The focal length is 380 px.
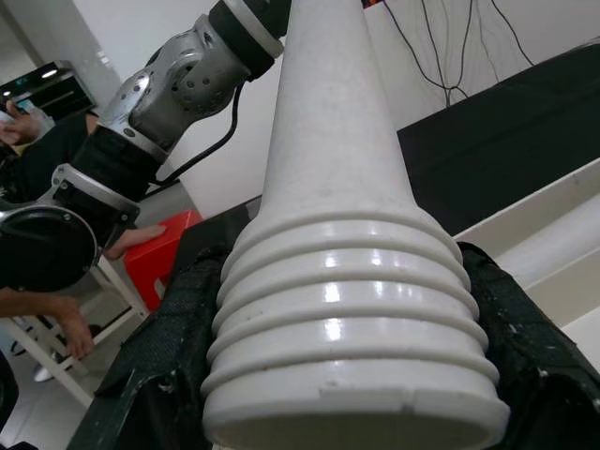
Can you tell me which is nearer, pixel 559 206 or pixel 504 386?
pixel 504 386

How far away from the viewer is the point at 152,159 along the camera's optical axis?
12.09 inches

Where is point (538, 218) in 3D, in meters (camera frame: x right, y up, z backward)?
(0.133, 0.002, -0.212)

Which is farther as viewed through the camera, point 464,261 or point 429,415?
point 464,261

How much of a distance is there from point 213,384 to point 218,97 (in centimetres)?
27.4

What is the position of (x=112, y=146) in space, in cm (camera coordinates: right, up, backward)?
(-14.2, 5.7, -28.8)

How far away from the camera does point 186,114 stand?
303 millimetres

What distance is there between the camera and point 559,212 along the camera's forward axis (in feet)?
0.703

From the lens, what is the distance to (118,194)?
11.59 inches

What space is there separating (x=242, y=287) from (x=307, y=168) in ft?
0.087

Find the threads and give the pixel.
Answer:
(347, 337)

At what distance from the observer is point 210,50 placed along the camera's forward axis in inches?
10.81

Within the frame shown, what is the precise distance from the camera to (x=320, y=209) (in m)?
0.064

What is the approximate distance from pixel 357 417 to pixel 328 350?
0.011m

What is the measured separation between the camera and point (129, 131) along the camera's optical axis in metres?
0.289

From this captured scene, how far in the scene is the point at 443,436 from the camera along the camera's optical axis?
0.061m

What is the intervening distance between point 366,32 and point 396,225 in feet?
0.325

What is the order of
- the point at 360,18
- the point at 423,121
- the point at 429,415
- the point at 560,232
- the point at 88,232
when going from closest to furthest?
1. the point at 429,415
2. the point at 360,18
3. the point at 560,232
4. the point at 88,232
5. the point at 423,121
